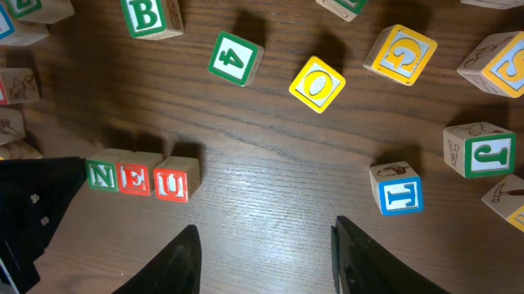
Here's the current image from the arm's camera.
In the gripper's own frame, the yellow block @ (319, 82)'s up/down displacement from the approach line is 3.5 cm up.
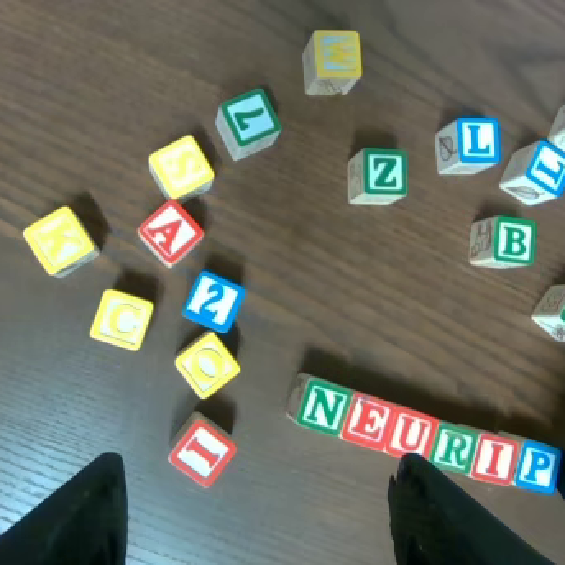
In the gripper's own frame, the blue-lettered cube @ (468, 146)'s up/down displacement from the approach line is 0.6 cm up.
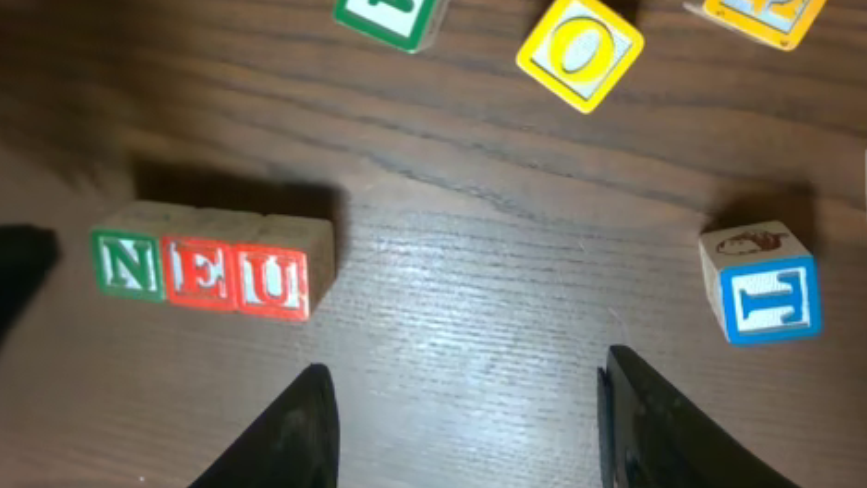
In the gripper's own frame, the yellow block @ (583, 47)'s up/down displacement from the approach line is 3.3 cm up.
